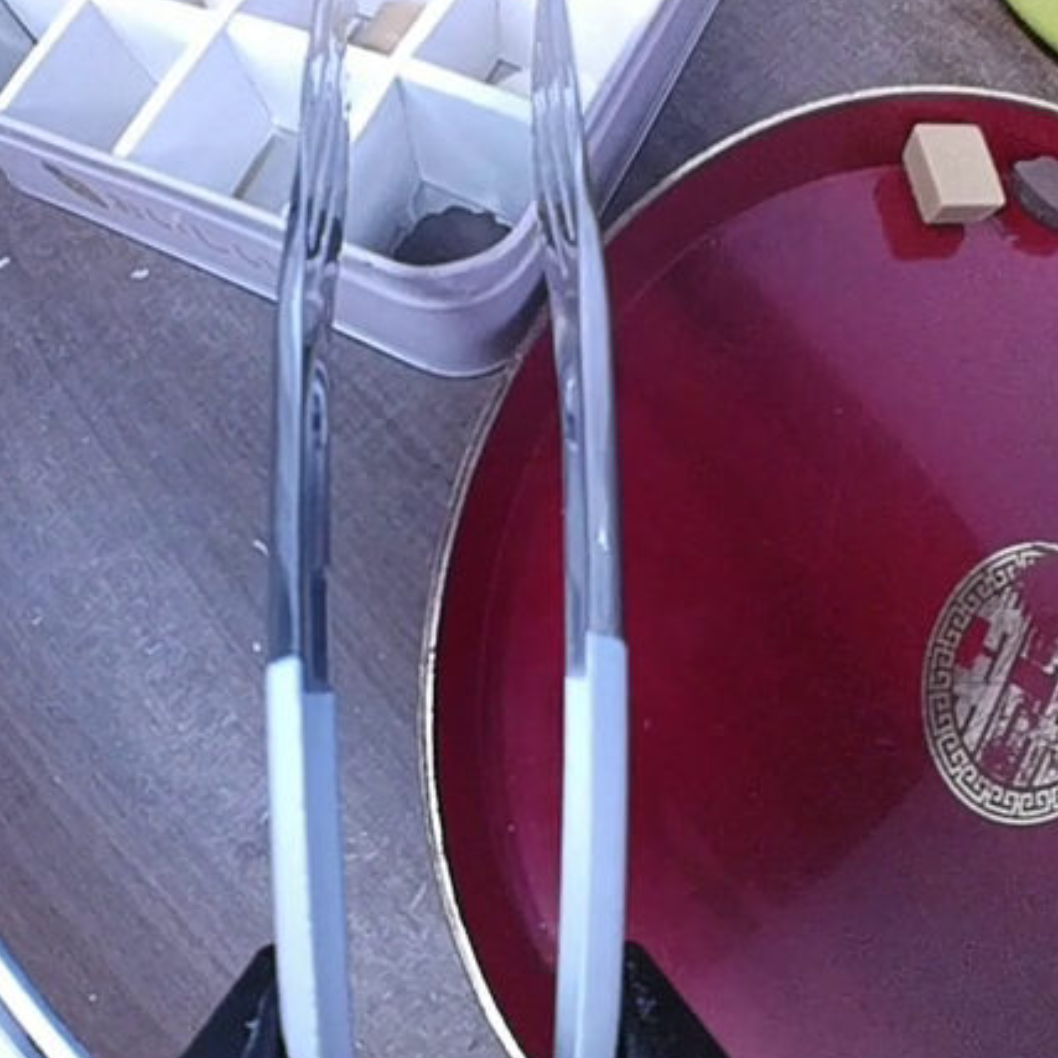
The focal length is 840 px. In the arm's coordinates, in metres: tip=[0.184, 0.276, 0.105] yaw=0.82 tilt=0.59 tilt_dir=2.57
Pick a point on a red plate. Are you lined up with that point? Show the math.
Red plate: pixel (918, 452)
Going straight down, the gripper lands at: (496, 847)
Offset right in the picture ~ 0.104 m
Offset up in the picture ~ 0.085 m
Picture right, in the arm's axes = (cos(yaw), sin(yaw)) = (cos(0.82), sin(0.82)) = (0.682, 0.731)
Picture up, in the arm's axes = (-sin(yaw), cos(yaw)) = (-0.731, 0.682)
Move = offset right * picture right + offset up * picture up = 0.104 * (0.682, 0.731) + 0.085 * (-0.731, 0.682) = (0.009, 0.134) m
Goal = tip + move = (0.184, 0.276) + (0.009, 0.134) = (0.193, 0.410) m
Distance to move = sqrt(0.009**2 + 0.134**2) = 0.134 m
Lined up (within 0.02 m)? 0.134 >= 0.02, so no
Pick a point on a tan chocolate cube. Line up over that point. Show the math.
Tan chocolate cube: pixel (957, 189)
Going straight down, the gripper lands at: (496, 847)
Offset right in the picture ~ 0.120 m
Offset up in the picture ~ 0.148 m
Picture right, in the arm's axes = (cos(yaw), sin(yaw)) = (cos(0.82), sin(0.82)) = (0.682, 0.731)
Picture up, in the arm's axes = (-sin(yaw), cos(yaw)) = (-0.731, 0.682)
Move = offset right * picture right + offset up * picture up = 0.120 * (0.682, 0.731) + 0.148 * (-0.731, 0.682) = (-0.026, 0.189) m
Goal = tip + move = (0.184, 0.276) + (-0.026, 0.189) = (0.158, 0.465) m
Distance to move = sqrt((-0.026)**2 + 0.189**2) = 0.191 m
Lined up before moving (within 0.02 m)? 0.191 >= 0.02, so no
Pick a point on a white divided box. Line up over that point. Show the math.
White divided box: pixel (125, 78)
Going straight down, the gripper lands at: (496, 847)
Offset right in the picture ~ -0.094 m
Offset up in the picture ~ 0.194 m
Picture right, in the arm's axes = (cos(yaw), sin(yaw)) = (cos(0.82), sin(0.82)) = (0.682, 0.731)
Picture up, in the arm's axes = (-sin(yaw), cos(yaw)) = (-0.731, 0.682)
Move = offset right * picture right + offset up * picture up = -0.094 * (0.682, 0.731) + 0.194 * (-0.731, 0.682) = (-0.206, 0.064) m
Goal = tip + move = (0.184, 0.276) + (-0.206, 0.064) = (-0.022, 0.340) m
Distance to move = sqrt((-0.206)**2 + 0.064**2) = 0.216 m
Lined up before moving (within 0.02 m)? 0.216 >= 0.02, so no
